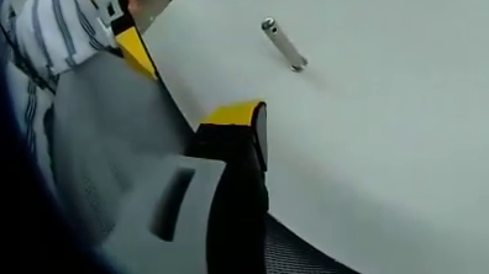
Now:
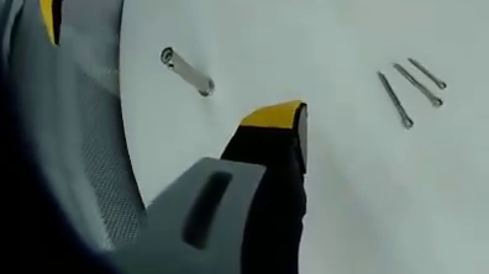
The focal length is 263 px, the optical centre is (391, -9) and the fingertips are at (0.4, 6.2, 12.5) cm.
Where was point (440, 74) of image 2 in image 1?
out of view
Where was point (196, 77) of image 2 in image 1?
[292, 51]
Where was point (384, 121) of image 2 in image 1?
out of view
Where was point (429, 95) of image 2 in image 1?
out of view
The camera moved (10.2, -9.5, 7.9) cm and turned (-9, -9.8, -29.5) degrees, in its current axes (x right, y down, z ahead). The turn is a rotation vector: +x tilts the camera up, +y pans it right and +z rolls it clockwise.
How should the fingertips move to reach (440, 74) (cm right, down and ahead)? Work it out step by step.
In image 1: out of view, so can't triangulate
Depth ≈ 21.1 cm
Right of the camera ≈ 4.1 cm
Down from the camera ≈ 7.0 cm
Offset = (right, down, depth) - fingertips = (4.1, 7.0, 21.1) - (0.4, 6.2, 12.5) = (3.7, 0.8, 8.6) cm
Between the fingers? no
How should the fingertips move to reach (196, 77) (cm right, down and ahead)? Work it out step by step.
In image 1: (292, 51)
Lens distortion: too large to triangulate
Depth ≈ 16.1 cm
Right of the camera ≈ -15.8 cm
Down from the camera ≈ 7.0 cm
Offset = (right, down, depth) - fingertips = (-15.8, 7.0, 16.1) - (0.4, 6.2, 12.5) = (-16.2, 0.8, 3.6) cm
Between the fingers? no
